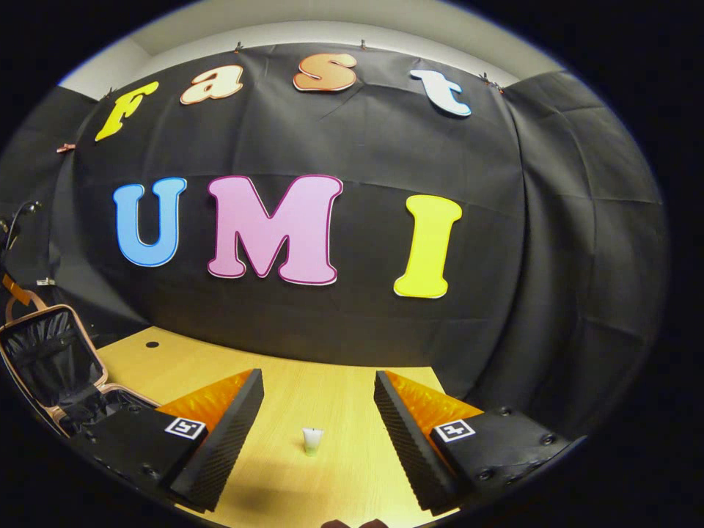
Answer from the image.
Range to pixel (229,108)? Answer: Around 47.2 centimeters.
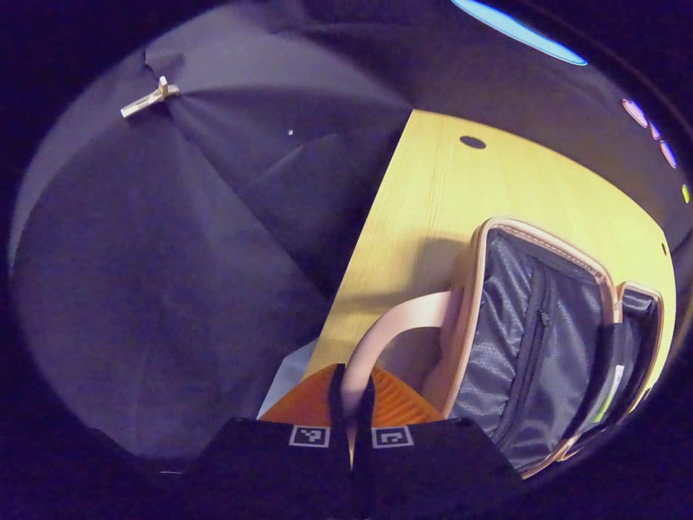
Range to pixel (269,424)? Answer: Around 6.1 centimeters.
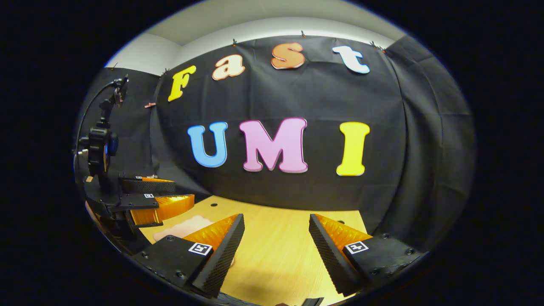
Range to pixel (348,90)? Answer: Around 53.3 centimeters.
